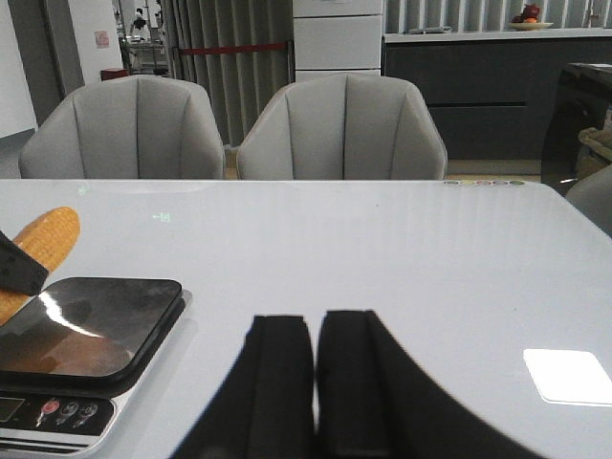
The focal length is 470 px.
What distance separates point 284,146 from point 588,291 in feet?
2.491

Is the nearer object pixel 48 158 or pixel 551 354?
pixel 551 354

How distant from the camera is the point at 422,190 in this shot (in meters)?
0.809

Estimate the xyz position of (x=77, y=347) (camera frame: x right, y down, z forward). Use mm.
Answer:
(-179, 103, 377)

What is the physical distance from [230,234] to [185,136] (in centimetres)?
54.4

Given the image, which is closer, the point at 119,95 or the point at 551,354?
the point at 551,354

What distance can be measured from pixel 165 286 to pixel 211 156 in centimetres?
65.8

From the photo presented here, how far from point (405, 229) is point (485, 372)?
0.957 ft

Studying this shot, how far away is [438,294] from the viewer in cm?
50.5

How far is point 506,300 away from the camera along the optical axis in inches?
19.22

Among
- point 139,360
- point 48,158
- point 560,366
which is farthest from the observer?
point 48,158

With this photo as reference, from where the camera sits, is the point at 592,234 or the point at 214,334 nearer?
the point at 214,334

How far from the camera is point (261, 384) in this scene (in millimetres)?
83

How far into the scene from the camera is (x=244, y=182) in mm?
893

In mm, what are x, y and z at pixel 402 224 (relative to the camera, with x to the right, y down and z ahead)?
(142, 8, 679)

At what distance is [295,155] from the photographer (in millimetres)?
1140

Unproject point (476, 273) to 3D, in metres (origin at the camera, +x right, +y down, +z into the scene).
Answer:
(0.199, 0.063, 0.543)

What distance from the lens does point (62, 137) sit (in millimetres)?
1136

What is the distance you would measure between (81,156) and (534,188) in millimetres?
1010

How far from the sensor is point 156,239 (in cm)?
66.0

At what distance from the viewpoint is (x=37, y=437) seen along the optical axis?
312 millimetres

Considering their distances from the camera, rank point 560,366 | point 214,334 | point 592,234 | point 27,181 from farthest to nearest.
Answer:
point 27,181 → point 592,234 → point 214,334 → point 560,366

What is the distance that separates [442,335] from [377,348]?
0.369 m
